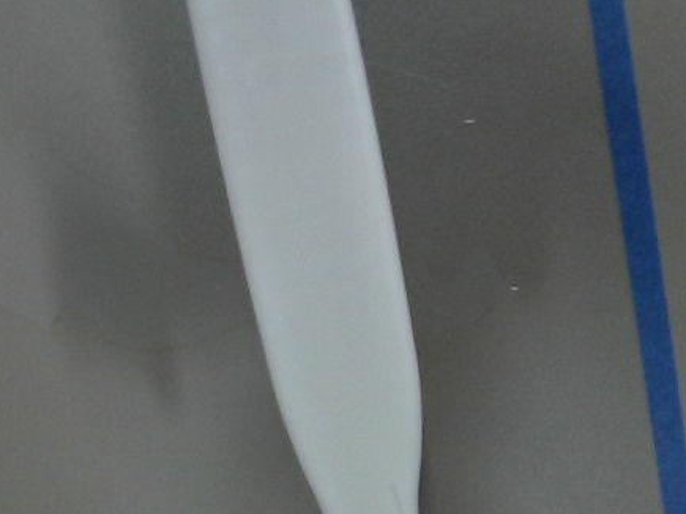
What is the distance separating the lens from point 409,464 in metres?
0.210

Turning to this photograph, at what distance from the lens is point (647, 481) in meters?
0.241

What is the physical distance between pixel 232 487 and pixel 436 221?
0.111 meters

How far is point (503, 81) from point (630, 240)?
0.063 metres

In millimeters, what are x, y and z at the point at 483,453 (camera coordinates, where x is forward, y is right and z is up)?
(240, 46, -64)

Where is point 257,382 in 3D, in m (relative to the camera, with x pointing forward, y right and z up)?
(0.237, -0.028, -0.041)

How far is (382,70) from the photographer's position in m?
0.227

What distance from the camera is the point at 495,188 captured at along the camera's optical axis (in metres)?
0.231

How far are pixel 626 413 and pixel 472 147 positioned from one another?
9.9cm

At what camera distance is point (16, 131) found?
0.229 metres

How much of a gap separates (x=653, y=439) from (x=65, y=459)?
7.66 inches

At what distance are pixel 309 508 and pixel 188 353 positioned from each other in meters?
0.066

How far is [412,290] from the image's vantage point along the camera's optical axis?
234mm

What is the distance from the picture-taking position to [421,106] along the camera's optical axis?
228 mm

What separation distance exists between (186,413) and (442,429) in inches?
3.33

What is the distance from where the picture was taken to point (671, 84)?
0.746 feet

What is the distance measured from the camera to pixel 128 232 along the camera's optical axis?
232 millimetres

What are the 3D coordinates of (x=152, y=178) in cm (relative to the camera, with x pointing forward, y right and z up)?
(23.0, -6.1, 2.5)
